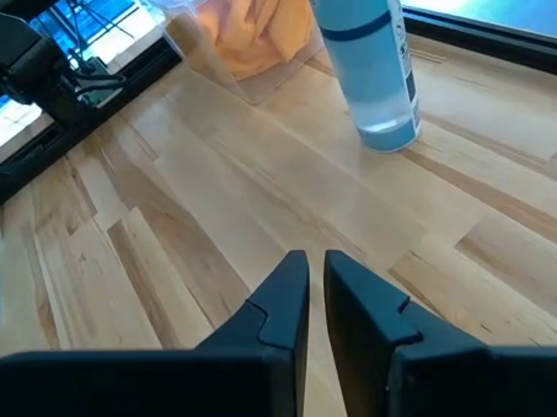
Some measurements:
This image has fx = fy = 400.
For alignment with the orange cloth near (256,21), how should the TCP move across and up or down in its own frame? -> Move 4.0 cm left and 8.5 cm up.
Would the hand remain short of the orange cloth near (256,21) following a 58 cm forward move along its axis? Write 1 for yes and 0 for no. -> 0
